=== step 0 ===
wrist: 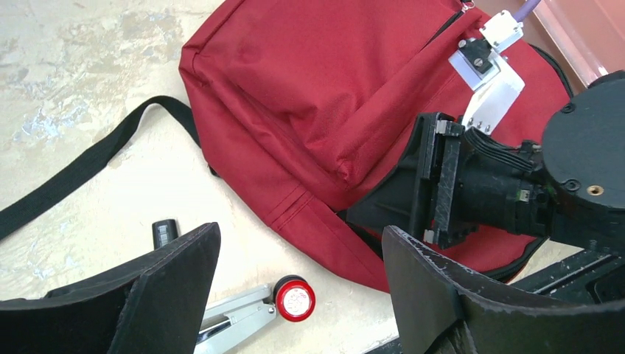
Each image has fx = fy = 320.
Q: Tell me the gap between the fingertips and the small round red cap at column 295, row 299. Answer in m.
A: 0.156 meters
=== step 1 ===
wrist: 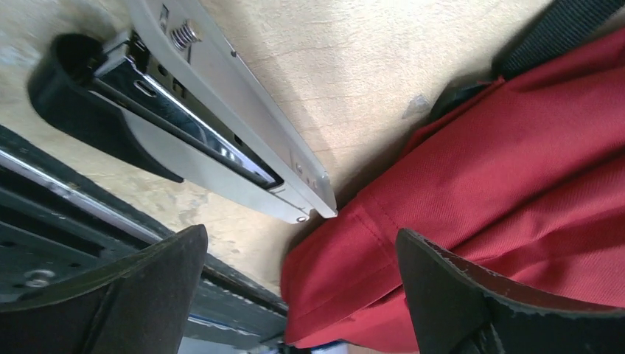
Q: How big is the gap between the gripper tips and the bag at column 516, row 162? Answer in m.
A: 0.119 meters
